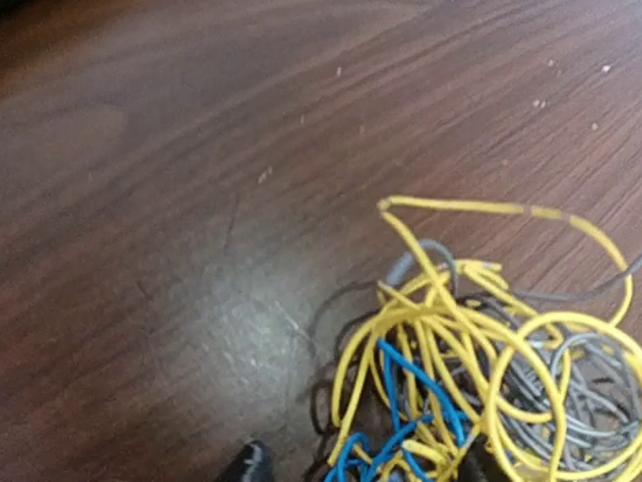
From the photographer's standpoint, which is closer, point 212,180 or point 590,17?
point 212,180

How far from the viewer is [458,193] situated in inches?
7.26

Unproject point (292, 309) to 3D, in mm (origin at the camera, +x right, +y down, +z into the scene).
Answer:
(-9, 22, 149)

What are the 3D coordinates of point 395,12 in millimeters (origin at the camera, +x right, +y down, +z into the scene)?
(39, -125, 229)

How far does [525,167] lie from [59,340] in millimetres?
205

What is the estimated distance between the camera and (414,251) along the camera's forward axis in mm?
168

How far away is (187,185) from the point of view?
160 millimetres

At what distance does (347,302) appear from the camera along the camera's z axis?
0.15m

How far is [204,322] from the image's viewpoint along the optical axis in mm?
141

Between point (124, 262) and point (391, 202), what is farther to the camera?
point (391, 202)

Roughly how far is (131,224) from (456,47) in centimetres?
18.9

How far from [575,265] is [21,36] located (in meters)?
0.28

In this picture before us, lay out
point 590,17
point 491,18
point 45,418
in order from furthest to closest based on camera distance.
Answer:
point 590,17
point 491,18
point 45,418

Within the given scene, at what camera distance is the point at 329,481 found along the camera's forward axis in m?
0.13

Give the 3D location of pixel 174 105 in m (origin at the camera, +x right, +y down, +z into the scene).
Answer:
(-0.059, -0.053, 0.173)

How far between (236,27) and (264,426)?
0.17 metres

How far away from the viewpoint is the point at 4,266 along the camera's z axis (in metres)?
0.13

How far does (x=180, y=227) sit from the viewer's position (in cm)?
15.2

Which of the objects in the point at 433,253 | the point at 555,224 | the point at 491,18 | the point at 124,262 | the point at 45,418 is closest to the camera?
the point at 45,418

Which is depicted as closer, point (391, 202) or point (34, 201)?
point (34, 201)

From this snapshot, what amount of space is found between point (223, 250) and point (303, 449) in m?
0.07

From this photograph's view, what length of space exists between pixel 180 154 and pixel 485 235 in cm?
12.4

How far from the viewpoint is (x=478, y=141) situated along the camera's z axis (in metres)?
0.20
